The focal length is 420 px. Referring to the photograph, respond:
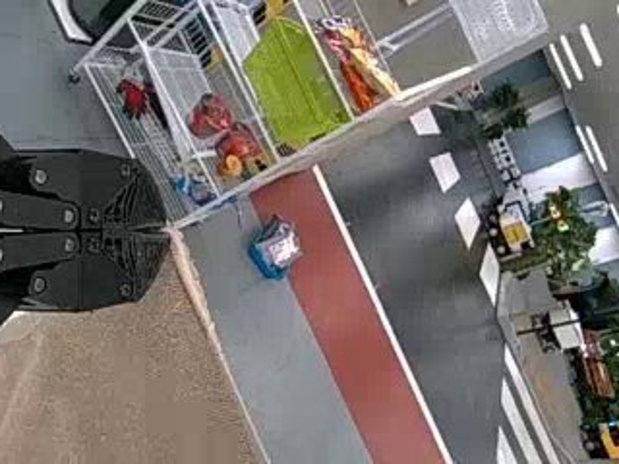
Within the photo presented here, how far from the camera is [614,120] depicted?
23.672 ft

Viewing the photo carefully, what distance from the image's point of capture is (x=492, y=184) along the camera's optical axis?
10665 mm

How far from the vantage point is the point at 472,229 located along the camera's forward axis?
6984mm

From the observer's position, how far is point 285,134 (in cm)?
131.8

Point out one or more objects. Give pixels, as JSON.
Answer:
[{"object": "towel", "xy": [111, 385]}]

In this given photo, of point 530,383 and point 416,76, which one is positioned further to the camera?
point 530,383

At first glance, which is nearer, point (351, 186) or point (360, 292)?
point (360, 292)

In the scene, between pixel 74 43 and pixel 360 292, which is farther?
pixel 360 292

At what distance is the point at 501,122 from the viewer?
39.037 feet

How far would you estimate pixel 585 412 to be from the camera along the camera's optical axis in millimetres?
7984

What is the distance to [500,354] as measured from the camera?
5.38 metres

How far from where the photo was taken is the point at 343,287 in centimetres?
272.4

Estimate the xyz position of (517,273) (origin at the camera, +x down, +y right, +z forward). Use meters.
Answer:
(0.772, 3.856, 7.756)

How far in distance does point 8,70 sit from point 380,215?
2874 millimetres

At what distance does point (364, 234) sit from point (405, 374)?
107.2cm

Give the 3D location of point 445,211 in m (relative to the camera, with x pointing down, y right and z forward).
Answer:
(-0.283, 1.896, 5.834)

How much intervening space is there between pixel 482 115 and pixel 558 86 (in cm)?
196.7

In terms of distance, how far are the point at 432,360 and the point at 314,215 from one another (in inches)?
67.40
